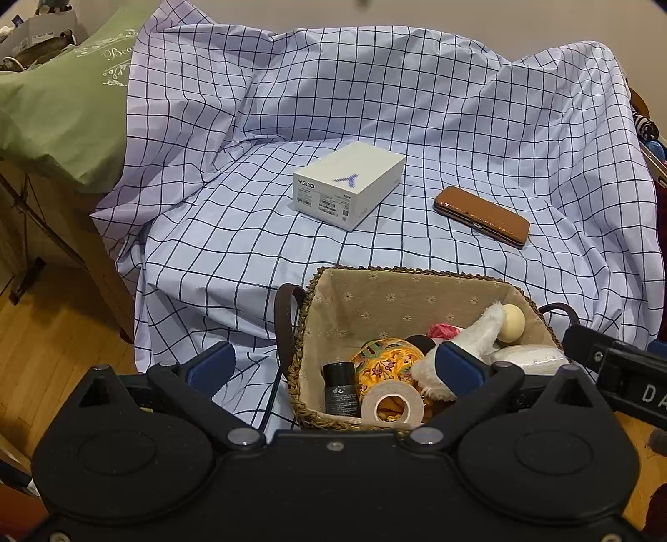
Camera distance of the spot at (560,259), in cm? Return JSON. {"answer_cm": 37.9}
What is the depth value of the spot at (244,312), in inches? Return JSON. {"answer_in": 12.9}
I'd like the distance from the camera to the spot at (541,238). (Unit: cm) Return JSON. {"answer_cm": 41.4}
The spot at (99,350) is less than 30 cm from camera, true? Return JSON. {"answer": false}
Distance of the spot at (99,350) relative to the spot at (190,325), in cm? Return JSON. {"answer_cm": 80.2}
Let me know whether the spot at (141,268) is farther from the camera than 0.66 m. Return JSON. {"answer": false}
